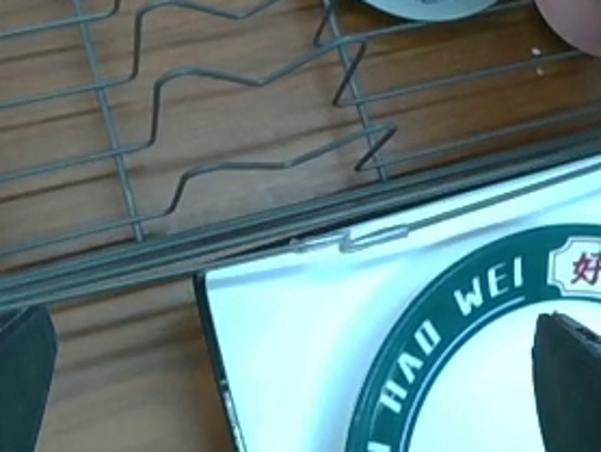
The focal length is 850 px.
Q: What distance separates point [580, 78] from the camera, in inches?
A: 17.0 inches.
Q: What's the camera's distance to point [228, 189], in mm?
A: 382 millimeters.
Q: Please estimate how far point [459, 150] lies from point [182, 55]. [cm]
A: 14.0 centimeters.
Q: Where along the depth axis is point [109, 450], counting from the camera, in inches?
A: 13.8 inches.
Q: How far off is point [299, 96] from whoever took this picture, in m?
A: 0.398 meters.
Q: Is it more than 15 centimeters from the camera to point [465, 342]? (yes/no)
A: Yes.
